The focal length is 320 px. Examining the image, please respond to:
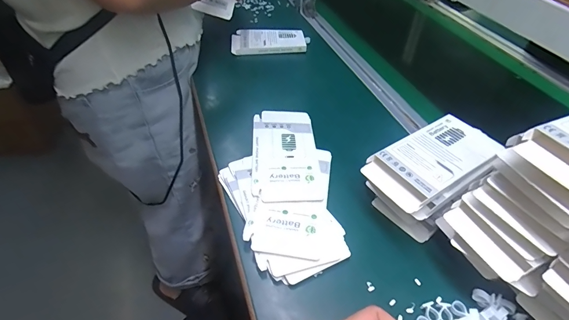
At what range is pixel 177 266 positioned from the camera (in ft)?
2.90

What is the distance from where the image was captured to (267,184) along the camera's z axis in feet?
1.33

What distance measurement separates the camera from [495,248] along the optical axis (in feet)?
0.94

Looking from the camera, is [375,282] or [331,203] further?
[331,203]

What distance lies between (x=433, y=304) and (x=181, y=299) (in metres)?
0.82

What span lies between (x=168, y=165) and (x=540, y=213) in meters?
0.57

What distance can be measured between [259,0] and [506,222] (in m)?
0.79

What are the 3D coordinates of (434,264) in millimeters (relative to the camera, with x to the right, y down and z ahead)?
(164, 114, 353)

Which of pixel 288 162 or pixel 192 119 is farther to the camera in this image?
pixel 192 119

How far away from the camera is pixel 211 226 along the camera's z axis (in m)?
0.81

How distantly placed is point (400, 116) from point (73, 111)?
0.55 meters

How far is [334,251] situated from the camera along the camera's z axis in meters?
0.35

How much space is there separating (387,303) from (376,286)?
1.9cm

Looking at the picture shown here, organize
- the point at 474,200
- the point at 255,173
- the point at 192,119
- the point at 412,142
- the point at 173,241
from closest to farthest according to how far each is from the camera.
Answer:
the point at 474,200, the point at 412,142, the point at 255,173, the point at 192,119, the point at 173,241

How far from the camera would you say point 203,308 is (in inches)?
37.57

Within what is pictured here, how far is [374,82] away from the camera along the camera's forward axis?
61.0 centimetres

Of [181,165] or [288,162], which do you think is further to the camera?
[181,165]

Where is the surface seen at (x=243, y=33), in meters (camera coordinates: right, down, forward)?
(-0.088, -0.267, 0.685)

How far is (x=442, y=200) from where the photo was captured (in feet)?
1.12

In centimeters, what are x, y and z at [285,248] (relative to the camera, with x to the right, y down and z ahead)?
(0.1, 9.6, 34.9)

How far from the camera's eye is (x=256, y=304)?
323mm

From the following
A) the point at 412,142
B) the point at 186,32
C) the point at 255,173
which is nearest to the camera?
the point at 412,142

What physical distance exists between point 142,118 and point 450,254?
520mm
